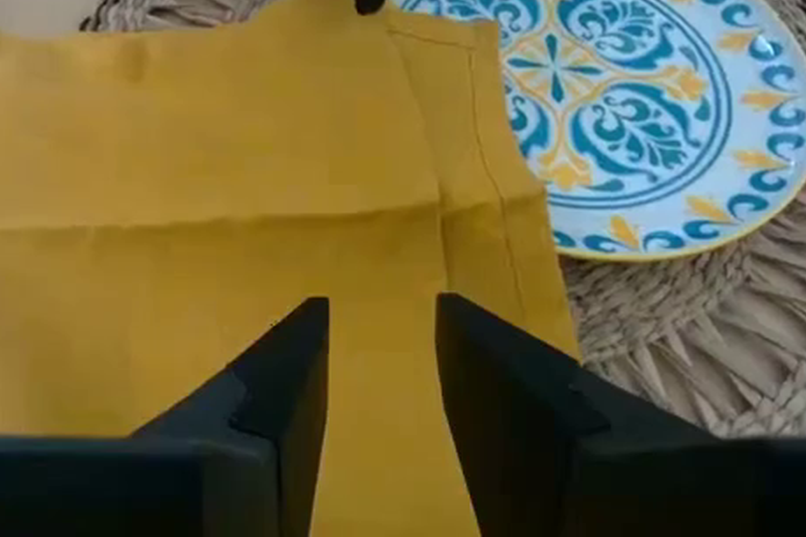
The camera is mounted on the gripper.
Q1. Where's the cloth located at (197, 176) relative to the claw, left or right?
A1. left

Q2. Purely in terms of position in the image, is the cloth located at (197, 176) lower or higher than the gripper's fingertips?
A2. higher

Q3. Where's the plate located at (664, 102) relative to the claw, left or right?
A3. right

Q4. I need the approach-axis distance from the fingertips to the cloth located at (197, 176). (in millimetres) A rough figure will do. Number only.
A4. 123

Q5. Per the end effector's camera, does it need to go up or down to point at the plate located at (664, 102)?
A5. up

